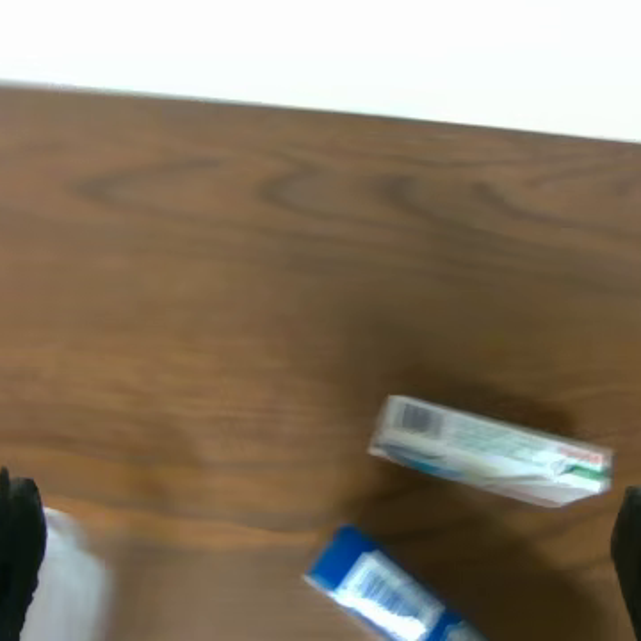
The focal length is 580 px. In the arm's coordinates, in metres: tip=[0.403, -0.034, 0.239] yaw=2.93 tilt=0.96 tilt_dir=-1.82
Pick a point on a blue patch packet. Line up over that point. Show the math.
Blue patch packet: at (358, 577)
Spot straight below the gripper: (305, 616)
Gap right in the picture ≈ 0.020 m
Gap up in the picture ≈ 0.008 m
Picture right, in the arm's axes = (cos(yaw), sin(yaw)) = (cos(2.93), sin(2.93)) = (-0.978, 0.210)
Picture up, in the arm's axes = (-sin(yaw), cos(yaw)) = (-0.210, -0.978)
Move = gap right × picture right + gap up × picture up = 0.020 × (-0.978, 0.210) + 0.008 × (-0.210, -0.978) = (-0.021, -0.004) m
New position = tip + move = (0.403, -0.034) + (-0.021, -0.004) = (0.382, -0.038) m
Length of the move = √((-0.021)² + (-0.004)²) = 0.021 m
Already lined up (within 0.02 m)? 0.021 ≥ 0.02, so no
